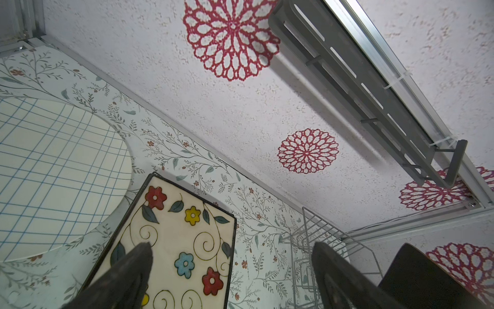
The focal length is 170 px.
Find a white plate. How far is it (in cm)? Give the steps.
Position in the image: (65, 164)
Opposite edges: (65, 104), (65, 243)
Size in pixels = 243 - 104 = 139 px
Real size ≈ 24.7 cm
Distance = focal length · real size / size in pixels = 170 · 24.7 / 139 = 30.2 cm
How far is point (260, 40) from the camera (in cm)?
36.2
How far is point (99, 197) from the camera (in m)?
0.304
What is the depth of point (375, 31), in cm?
29.2
